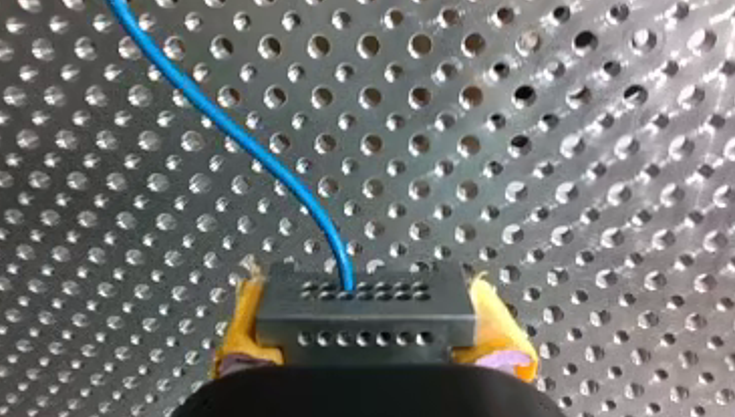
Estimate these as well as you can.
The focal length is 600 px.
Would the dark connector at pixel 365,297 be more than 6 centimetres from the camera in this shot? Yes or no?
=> yes
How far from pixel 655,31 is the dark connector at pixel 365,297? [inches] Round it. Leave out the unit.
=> 7
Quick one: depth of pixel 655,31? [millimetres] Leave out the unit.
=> 228
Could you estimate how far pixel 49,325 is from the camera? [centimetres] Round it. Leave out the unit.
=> 34
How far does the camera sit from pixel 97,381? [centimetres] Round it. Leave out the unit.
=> 36
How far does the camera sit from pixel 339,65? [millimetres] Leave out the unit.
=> 251
